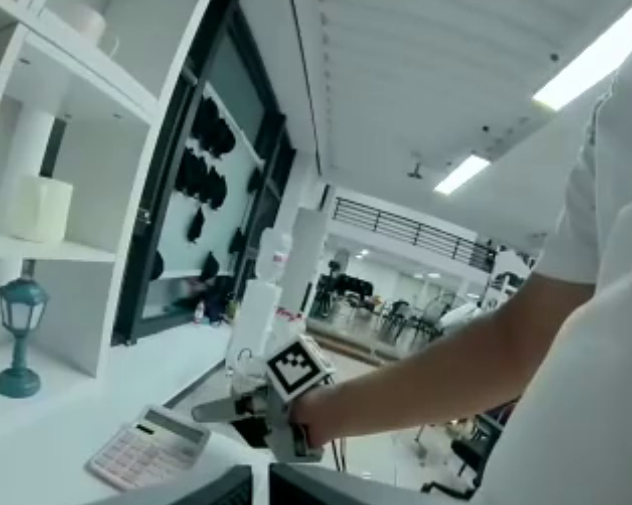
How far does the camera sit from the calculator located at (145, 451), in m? Approx. 0.31 meters
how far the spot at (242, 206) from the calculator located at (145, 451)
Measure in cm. Approx. 278 centimeters
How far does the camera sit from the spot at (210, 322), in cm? Approx. 244 centimeters
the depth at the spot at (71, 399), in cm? Approx. 35 centimeters
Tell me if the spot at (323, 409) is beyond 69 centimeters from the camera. No
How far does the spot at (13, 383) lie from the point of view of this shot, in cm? Approx. 28 centimeters
